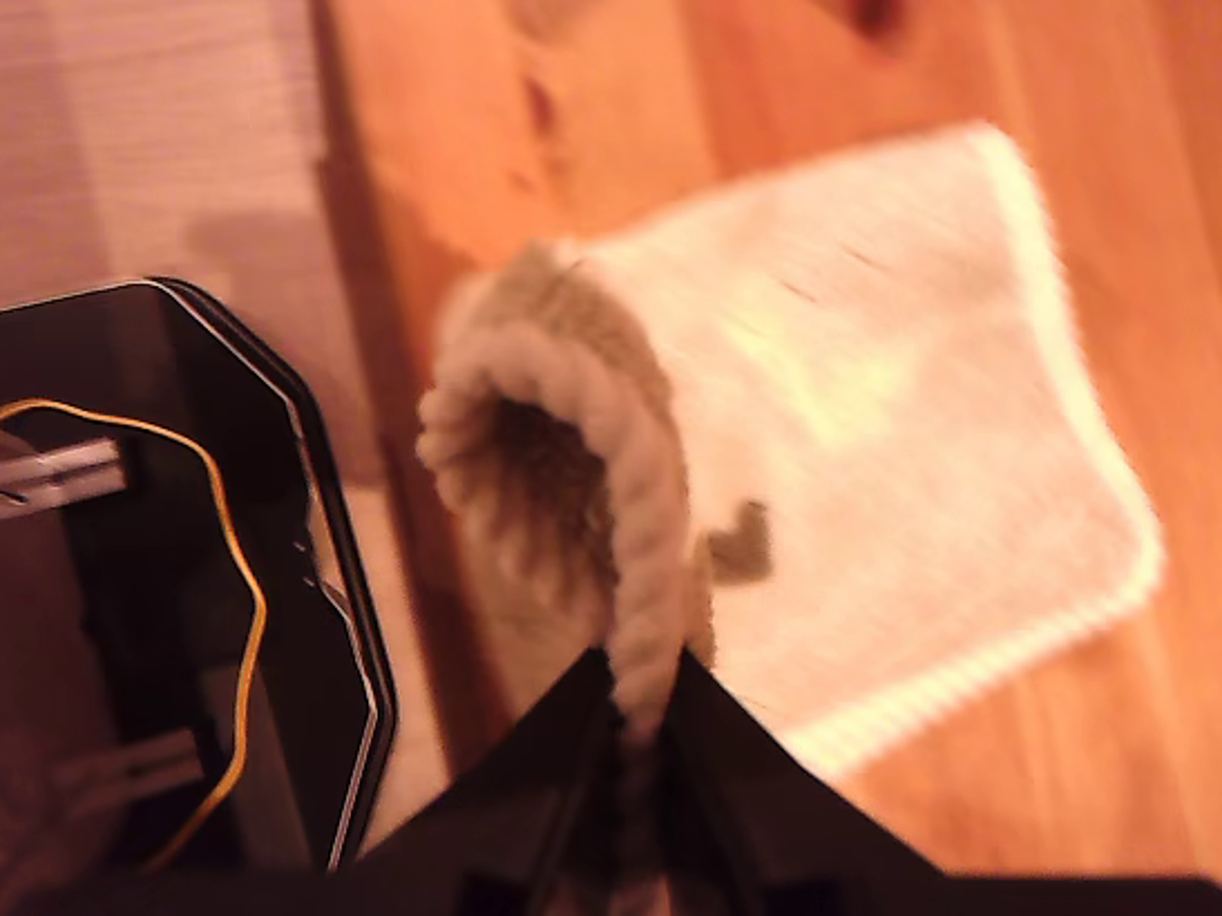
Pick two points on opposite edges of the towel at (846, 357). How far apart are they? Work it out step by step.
True size ≈ 15.2 cm
Endpoints: (772, 169), (980, 693)
Size in the image = √((980 − 772)² + (693 − 169)²) = 564 px
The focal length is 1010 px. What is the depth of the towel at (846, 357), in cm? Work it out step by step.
Distance from the camera = focal length × true size / size in the image = 1010 × 15.2 / 564 = 27.2 cm
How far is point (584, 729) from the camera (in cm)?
10.2
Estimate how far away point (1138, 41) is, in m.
0.299
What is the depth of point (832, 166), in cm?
27.7
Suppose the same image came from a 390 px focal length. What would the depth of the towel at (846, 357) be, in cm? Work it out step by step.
Distance from the camera = focal length × true size / size in the image = 390 × 15.2 / 564 = 10.5 cm
